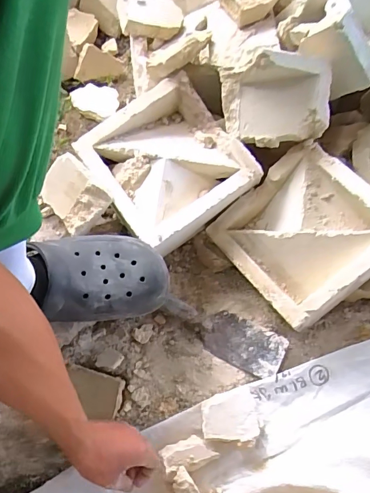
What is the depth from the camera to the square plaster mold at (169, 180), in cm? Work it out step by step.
Edges: (120, 108), (211, 219)
Real span parallel to the image plane ≈ 21.1 cm
Span in the image = √((211 - 120)² + (219 - 108)²) = 144 px
Focal length ≈ 420 px
Depth = focal length × real span / span in the image = 420 × 21.1 / 144 = 61.5 cm
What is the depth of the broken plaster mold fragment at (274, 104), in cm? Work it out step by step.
Edges: (221, 96), (329, 96)
Real span parallel to the image plane ≈ 14.8 cm
Span in the image = 329 - 221 = 108 px
Depth = focal length × real span / span in the image = 420 × 14.8 / 108 = 57.6 cm
